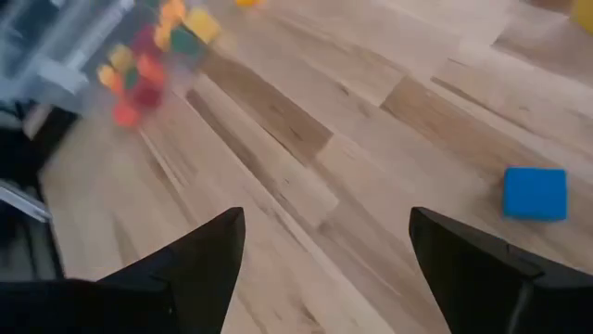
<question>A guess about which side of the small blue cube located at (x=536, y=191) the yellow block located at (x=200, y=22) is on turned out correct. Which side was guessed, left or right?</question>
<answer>left</answer>
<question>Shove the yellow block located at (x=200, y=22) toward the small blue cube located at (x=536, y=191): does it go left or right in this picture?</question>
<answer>right</answer>
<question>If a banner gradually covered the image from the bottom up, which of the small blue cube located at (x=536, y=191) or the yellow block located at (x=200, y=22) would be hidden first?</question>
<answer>the small blue cube</answer>
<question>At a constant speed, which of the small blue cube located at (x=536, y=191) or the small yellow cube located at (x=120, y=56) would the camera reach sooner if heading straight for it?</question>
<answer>the small blue cube</answer>
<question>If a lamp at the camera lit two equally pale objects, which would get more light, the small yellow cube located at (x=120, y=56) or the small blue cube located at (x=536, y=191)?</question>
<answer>the small blue cube</answer>
